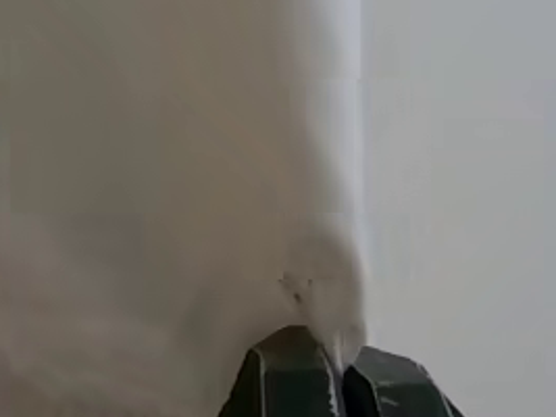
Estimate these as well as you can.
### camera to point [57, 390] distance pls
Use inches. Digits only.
4.7

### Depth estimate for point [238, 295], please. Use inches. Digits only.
3.4

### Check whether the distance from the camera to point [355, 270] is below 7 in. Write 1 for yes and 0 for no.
1

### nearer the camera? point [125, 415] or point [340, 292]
point [340, 292]

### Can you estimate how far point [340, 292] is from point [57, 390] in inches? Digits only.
2.4

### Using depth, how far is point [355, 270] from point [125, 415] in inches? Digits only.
1.9

